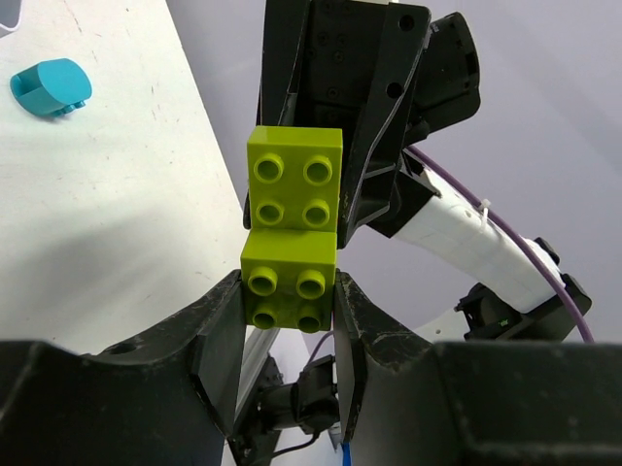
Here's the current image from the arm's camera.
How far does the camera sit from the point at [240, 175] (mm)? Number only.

781

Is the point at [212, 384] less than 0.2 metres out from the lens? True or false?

True

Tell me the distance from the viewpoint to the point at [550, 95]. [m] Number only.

0.619

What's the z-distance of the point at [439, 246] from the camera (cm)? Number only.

35.0

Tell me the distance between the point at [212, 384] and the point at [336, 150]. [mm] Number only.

78

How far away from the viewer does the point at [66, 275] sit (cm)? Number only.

32.6

